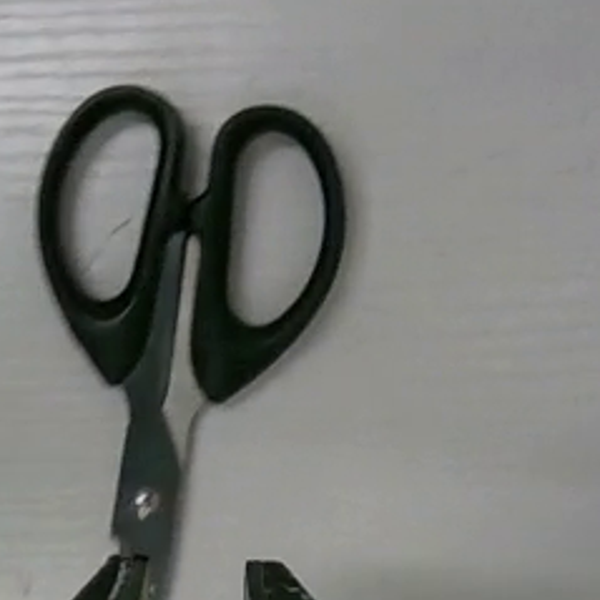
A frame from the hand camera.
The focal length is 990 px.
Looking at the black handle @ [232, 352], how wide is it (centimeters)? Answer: Just about 2.9 cm.
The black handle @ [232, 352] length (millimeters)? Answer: Maybe 54 mm.
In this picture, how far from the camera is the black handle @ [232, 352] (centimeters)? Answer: Estimated at 21.2 cm.
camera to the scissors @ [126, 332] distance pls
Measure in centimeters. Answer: Its depth is about 21.4 cm.
